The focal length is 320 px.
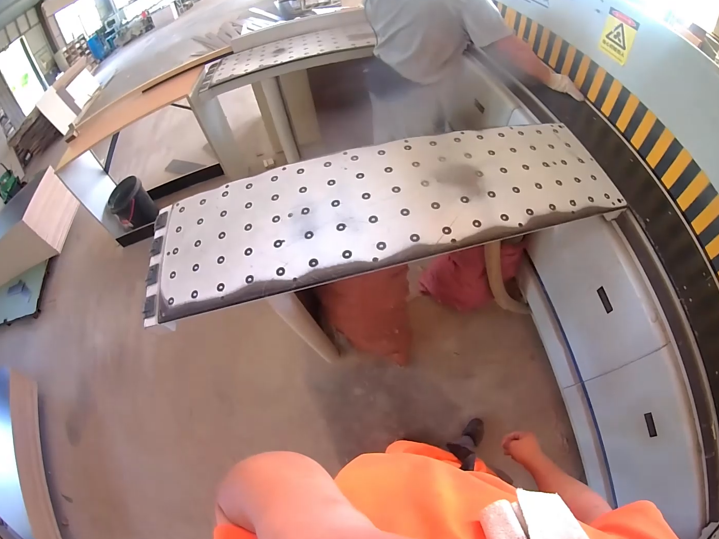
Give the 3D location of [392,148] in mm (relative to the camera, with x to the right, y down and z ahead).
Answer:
(90, -349, 866)

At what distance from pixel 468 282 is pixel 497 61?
3.526 feet

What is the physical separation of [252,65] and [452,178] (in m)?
1.253

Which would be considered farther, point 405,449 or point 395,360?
point 395,360

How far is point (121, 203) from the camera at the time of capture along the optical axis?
2036 millimetres

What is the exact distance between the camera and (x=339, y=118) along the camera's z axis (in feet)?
5.972

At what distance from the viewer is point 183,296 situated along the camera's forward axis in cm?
70.5

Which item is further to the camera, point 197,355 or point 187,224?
point 197,355

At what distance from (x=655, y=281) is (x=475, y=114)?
3.926 ft

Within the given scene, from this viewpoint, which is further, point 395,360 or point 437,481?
point 395,360

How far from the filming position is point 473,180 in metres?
0.778

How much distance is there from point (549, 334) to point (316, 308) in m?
1.071

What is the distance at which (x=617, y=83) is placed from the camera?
2.536 feet

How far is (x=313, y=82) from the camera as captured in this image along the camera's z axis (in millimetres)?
1948

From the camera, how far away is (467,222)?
27.90 inches

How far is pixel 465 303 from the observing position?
1.523m

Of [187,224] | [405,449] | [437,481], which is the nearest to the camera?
[437,481]

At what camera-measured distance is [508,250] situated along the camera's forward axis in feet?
3.872

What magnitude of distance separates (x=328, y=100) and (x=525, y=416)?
7.214 feet

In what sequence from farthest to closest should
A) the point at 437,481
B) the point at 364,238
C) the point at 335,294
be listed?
the point at 335,294, the point at 364,238, the point at 437,481

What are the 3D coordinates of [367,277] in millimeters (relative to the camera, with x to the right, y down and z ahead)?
(24, 24, 965)

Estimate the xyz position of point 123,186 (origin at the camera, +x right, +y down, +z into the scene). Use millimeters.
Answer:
(-1968, -667, 2019)

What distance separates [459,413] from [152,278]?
4.430ft
